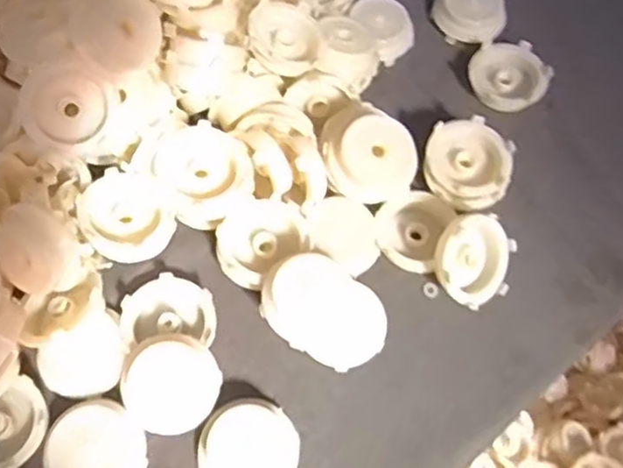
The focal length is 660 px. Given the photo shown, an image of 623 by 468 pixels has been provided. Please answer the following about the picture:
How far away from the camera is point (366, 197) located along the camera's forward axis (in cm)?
41.3

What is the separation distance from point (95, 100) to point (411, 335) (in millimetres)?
237

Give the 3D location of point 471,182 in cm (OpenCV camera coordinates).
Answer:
(10.4, -3.3, 43.2)

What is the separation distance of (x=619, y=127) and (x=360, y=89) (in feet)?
0.600

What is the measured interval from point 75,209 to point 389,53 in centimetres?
25.2

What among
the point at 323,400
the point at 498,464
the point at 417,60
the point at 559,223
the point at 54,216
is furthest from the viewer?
the point at 498,464

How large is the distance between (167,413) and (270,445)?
6.1cm

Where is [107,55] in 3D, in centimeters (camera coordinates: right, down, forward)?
(-11.7, -10.2, 37.2)

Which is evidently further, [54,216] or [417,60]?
[417,60]

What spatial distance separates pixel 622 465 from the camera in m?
0.757

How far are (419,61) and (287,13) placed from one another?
115 mm

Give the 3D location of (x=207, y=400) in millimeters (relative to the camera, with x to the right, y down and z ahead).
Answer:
(-59, 94, 370)

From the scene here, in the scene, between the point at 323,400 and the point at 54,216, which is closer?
the point at 54,216

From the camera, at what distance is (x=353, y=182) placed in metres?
0.399

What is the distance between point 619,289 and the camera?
1.399 feet

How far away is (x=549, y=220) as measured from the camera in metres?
0.441

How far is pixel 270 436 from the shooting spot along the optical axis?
36.7 centimetres

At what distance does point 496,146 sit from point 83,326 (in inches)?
10.97

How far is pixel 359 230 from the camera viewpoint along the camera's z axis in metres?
0.416

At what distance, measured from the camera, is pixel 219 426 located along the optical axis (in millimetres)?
364

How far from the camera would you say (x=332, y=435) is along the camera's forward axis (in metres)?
0.377

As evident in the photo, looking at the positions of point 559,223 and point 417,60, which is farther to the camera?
point 417,60

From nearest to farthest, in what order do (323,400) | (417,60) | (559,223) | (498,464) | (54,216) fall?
(54,216) < (323,400) < (559,223) < (417,60) < (498,464)
